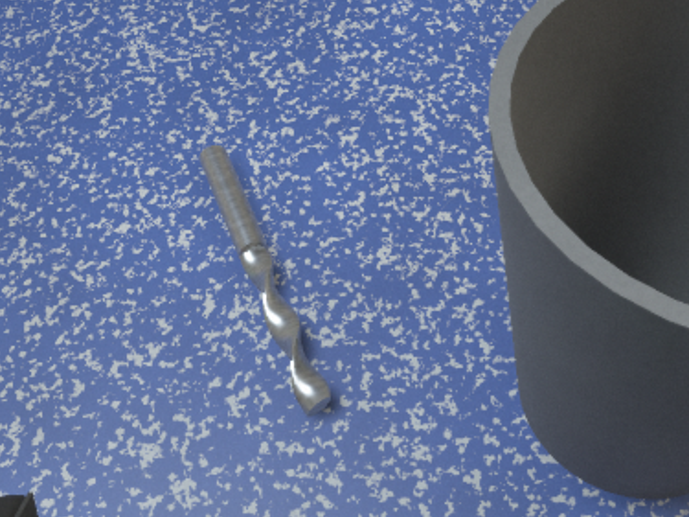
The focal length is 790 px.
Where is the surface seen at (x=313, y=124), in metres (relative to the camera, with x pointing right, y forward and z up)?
(-0.009, 0.234, 0.040)

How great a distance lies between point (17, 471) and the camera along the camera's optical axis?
0.183 meters

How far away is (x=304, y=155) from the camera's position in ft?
0.747

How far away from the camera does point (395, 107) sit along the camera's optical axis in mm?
235

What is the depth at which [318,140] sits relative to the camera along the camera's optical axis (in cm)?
23.0

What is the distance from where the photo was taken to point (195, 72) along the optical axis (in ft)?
0.824

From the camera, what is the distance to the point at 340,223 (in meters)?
0.213

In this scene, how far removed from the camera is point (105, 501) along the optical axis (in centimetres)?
17.7

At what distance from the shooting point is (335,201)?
21.7cm

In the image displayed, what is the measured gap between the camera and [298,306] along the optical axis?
20.0cm
